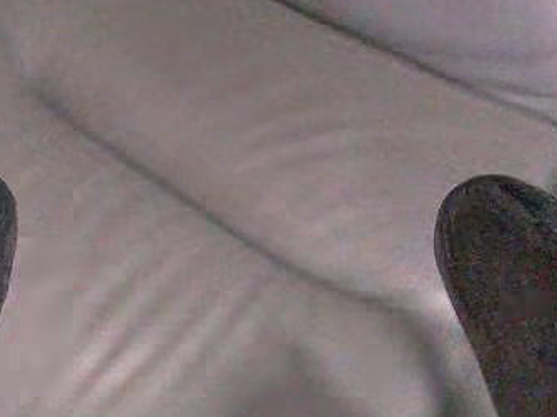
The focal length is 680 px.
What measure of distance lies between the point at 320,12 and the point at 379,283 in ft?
1.065

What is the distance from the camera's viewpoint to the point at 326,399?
1.406ft

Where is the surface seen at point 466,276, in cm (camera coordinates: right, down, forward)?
(2.6, 0.9, 10.0)

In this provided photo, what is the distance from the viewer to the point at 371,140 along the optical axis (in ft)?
1.945

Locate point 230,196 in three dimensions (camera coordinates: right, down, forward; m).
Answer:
(-0.037, -0.009, 0.530)

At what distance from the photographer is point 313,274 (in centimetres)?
50.5

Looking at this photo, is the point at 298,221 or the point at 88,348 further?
the point at 298,221

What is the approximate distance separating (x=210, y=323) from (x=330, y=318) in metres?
0.083

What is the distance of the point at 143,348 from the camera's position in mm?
419

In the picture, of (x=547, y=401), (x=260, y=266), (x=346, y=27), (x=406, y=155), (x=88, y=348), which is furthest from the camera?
(x=346, y=27)

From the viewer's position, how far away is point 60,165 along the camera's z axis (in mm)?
498

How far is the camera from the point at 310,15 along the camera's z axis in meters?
0.711

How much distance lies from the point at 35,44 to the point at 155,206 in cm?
21.9

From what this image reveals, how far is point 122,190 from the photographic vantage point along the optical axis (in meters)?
0.498

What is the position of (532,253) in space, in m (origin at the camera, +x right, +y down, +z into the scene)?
(0.029, 0.005, 0.085)

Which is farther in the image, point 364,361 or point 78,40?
point 78,40

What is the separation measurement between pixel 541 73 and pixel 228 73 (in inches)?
11.60

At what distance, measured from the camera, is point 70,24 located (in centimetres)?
61.2

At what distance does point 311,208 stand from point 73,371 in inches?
8.51

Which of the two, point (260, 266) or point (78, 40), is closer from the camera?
point (260, 266)

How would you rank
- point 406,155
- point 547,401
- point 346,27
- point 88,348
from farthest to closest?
point 346,27 > point 406,155 > point 88,348 > point 547,401

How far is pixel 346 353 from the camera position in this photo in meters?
0.456

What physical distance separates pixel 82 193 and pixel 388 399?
24.6 cm
